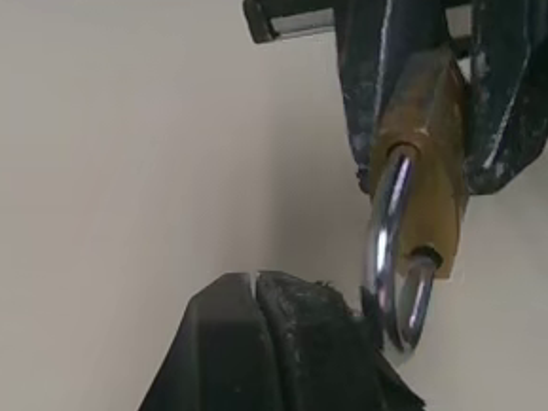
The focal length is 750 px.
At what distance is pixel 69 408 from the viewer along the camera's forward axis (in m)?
0.216

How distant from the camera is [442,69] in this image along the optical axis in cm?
11.6

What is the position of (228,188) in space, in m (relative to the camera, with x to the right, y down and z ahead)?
(-0.020, -0.007, 0.322)

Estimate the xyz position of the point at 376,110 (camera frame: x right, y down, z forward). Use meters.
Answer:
(0.014, -0.014, 0.111)

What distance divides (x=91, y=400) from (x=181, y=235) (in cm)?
8.9

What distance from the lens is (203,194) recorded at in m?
0.318

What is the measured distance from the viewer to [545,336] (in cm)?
25.4

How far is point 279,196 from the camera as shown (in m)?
0.318

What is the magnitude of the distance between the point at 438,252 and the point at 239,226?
19.9cm

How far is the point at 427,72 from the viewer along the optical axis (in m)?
0.116

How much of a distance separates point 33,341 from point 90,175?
109 mm

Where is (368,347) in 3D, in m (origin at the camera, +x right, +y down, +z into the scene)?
(0.009, 0.014, 0.077)

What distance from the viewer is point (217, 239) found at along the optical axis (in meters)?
0.291

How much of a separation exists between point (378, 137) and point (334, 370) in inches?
1.70

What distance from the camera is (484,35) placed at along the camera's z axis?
116 mm

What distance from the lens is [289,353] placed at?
72 mm

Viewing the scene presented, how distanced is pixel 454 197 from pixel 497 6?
3.4cm
